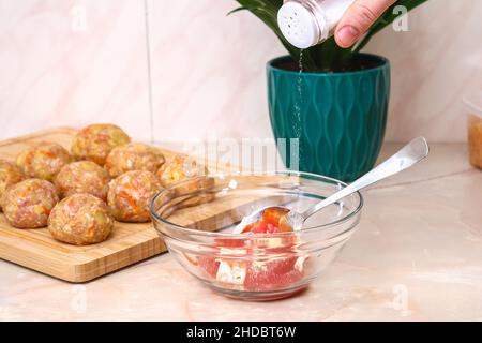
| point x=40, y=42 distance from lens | 1.45 m |
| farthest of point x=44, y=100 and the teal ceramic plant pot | point x=44, y=100 |
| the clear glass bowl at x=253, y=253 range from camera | 1.00 m |
